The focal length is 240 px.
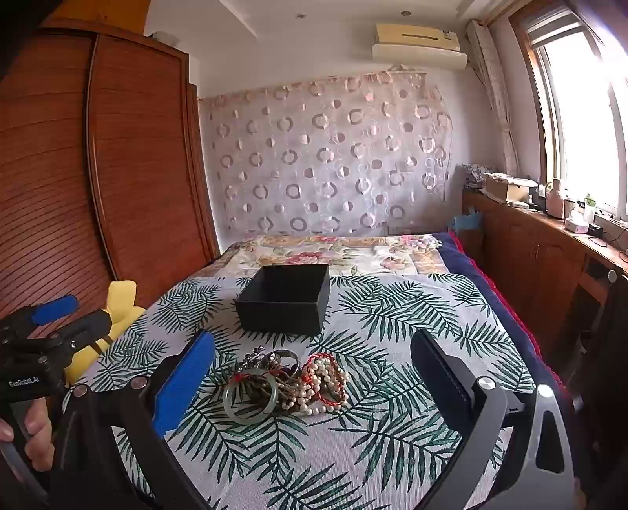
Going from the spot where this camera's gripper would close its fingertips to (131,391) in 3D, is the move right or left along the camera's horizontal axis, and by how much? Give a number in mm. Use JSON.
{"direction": "left", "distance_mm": 62}

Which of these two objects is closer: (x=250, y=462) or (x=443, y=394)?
(x=443, y=394)

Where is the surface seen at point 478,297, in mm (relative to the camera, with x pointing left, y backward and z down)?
(-296, -357, 59)

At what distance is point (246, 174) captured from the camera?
2.155 meters

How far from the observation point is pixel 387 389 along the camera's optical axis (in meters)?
0.237

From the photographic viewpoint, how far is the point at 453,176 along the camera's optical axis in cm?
184.7

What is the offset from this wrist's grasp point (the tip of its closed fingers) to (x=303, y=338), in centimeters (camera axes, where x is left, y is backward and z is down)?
(1.5, -21.3, 7.1)

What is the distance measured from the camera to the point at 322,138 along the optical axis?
1.930m

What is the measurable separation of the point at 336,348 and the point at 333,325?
51 millimetres

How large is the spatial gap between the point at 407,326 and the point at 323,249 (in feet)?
3.689

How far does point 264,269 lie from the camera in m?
0.449

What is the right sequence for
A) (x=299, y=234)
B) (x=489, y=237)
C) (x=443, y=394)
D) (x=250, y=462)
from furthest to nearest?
1. (x=299, y=234)
2. (x=489, y=237)
3. (x=250, y=462)
4. (x=443, y=394)

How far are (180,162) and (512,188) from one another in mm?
2124

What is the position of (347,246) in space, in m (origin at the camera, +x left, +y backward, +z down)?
(-0.211, -1.444, -0.106)

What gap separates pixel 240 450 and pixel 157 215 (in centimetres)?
117.1

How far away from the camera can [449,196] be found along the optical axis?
1921mm

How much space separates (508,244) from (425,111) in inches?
52.42

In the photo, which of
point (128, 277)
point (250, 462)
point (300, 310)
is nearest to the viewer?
point (250, 462)

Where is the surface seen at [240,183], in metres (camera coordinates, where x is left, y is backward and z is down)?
(0.707, -2.200, -0.795)

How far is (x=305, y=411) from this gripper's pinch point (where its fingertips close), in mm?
148

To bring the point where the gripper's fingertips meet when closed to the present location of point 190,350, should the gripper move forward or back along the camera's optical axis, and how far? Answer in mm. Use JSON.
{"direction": "back", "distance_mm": 42}

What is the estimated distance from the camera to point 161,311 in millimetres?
438

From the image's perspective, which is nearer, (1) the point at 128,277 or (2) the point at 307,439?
(2) the point at 307,439

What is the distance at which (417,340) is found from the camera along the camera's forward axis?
0.319 ft

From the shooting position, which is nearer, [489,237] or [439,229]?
[489,237]

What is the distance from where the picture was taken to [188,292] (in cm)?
50.9

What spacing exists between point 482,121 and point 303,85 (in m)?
1.718
